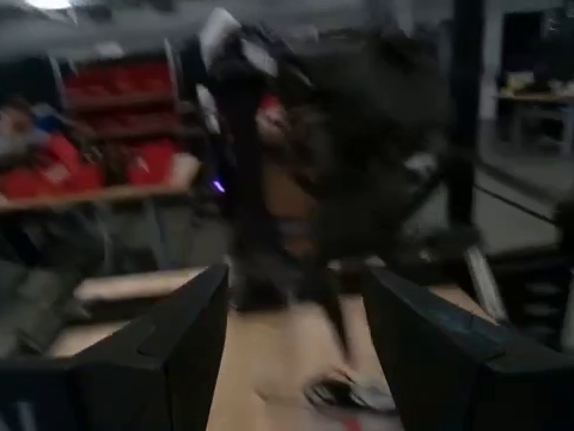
Which has the lower depth value, the spot at pixel [36, 19] or the spot at pixel [458, 49]? Reply in plain English.

Pretty sure it's the spot at pixel [458, 49].

Ranking the spot at pixel [539, 169] and the spot at pixel [17, 204] by distance from the camera, which comes out farther? Reply in plain English.

The spot at pixel [539, 169], by depth.

In the actual world, the spot at pixel [36, 19] is how far from the spot at pixel [539, 169] (metres)? Reply in plain English.

About 5.6 meters, straight-line.

How much further from the lens than the spot at pixel [493, 225] is the spot at pixel [150, 122] (metres)? Reply in plain English.

0.6 meters behind.

